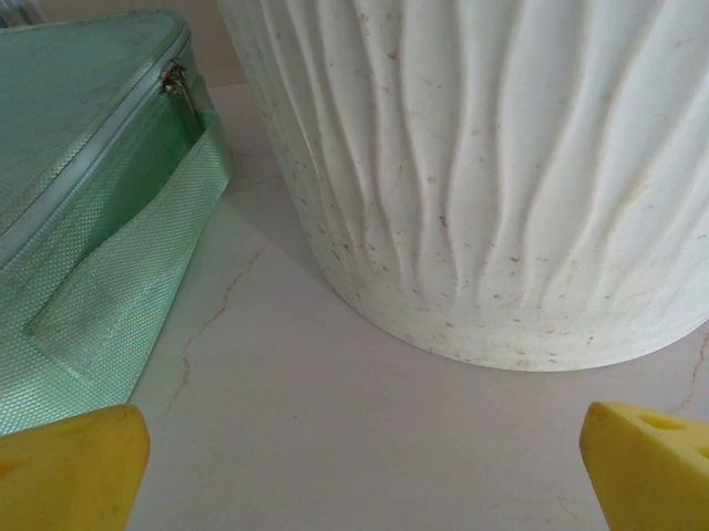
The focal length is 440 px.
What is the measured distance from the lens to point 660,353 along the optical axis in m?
0.170

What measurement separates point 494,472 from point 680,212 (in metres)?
0.100

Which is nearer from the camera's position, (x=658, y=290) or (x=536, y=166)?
(x=536, y=166)

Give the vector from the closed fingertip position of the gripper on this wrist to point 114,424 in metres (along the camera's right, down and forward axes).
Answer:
(-0.048, -0.004, -0.010)

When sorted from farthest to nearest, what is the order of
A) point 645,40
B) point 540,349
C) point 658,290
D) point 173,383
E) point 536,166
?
point 173,383
point 540,349
point 658,290
point 536,166
point 645,40

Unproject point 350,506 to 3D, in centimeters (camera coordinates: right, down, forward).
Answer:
(-0.2, 8.2, 14.7)

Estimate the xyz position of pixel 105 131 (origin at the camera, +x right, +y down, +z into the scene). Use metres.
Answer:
(-0.098, -0.053, 0.170)

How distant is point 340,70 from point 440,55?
0.025 metres

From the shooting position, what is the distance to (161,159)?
20.0 cm

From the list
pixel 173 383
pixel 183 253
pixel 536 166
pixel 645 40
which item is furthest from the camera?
pixel 183 253

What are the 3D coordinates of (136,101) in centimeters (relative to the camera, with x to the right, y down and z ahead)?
(-9.6, -7.2, 18.9)

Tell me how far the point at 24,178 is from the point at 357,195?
11.5 centimetres

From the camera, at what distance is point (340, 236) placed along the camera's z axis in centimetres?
16.0

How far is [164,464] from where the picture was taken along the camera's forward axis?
165 millimetres

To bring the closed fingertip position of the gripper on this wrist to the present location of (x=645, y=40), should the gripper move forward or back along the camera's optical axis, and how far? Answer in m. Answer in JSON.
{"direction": "back", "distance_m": 0.020}

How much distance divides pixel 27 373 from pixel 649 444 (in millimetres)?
170

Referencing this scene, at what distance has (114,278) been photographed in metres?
0.167

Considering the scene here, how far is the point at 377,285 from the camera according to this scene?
16.8 cm

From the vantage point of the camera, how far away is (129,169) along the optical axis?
0.178 metres

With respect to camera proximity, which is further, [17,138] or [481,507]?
[17,138]

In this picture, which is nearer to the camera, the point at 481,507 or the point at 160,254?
the point at 481,507

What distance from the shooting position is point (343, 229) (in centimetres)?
15.4

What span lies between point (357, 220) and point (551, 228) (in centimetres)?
5.9

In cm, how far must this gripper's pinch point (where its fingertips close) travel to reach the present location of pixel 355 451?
7.4

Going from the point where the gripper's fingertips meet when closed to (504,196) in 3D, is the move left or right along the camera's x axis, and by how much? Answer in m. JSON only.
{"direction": "right", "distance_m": 0.036}

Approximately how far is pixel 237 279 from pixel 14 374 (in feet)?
0.346

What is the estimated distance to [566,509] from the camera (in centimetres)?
13.8
